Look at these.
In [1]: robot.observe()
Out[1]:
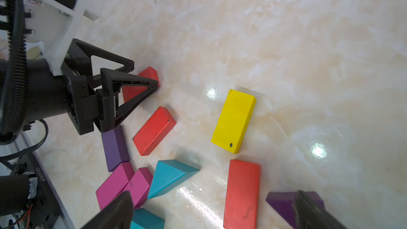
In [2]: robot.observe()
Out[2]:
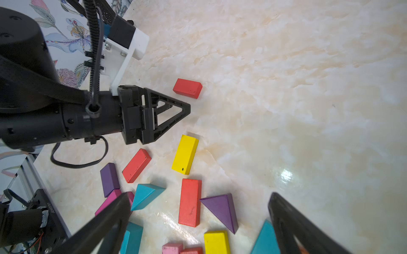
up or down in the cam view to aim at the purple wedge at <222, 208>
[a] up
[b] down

[b] down

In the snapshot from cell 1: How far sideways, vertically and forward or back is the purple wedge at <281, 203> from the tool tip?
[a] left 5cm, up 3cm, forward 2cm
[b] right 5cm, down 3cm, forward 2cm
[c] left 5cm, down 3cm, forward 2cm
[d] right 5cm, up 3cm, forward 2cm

[b] right 5cm, down 3cm, forward 2cm

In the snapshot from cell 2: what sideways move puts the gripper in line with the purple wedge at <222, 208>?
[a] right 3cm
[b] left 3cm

[a] right 3cm

